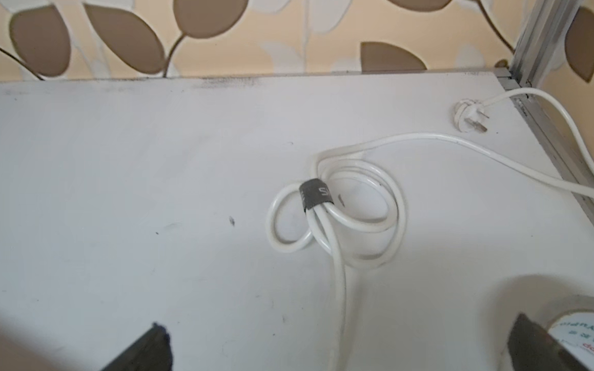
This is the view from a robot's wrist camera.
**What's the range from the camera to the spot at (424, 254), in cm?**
27.9 cm

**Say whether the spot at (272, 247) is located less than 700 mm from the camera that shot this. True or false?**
true

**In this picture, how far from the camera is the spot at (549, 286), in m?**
0.252 m

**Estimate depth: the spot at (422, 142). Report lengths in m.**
0.361 m

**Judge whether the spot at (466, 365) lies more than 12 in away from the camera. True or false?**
false

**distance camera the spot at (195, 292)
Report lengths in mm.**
279 mm

